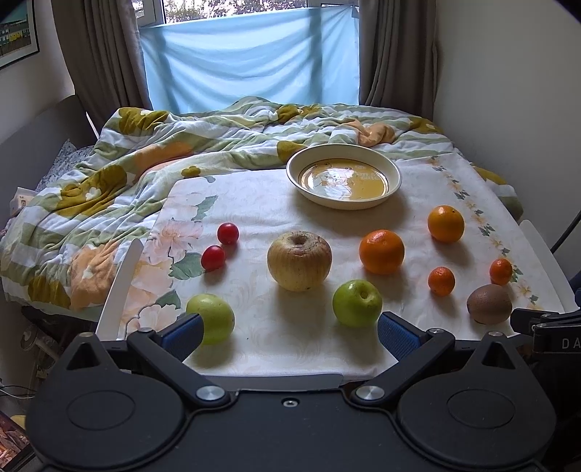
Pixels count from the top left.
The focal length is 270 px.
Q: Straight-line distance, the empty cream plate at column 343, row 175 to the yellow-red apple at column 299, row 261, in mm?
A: Approximately 256 millimeters.
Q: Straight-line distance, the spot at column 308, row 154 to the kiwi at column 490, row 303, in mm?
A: Approximately 391 millimeters.
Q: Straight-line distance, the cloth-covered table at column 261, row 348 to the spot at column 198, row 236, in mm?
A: Approximately 201 millimeters.
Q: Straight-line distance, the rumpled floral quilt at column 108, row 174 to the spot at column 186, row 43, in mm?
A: Approximately 955 millimeters.
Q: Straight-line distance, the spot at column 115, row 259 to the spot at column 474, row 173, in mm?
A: Approximately 893 millimeters.
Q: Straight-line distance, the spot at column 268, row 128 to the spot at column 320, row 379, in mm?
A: Approximately 1111 millimeters.
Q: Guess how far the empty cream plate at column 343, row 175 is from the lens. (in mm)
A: Approximately 463 millimeters.
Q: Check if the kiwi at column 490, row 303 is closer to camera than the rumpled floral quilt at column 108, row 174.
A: Yes.
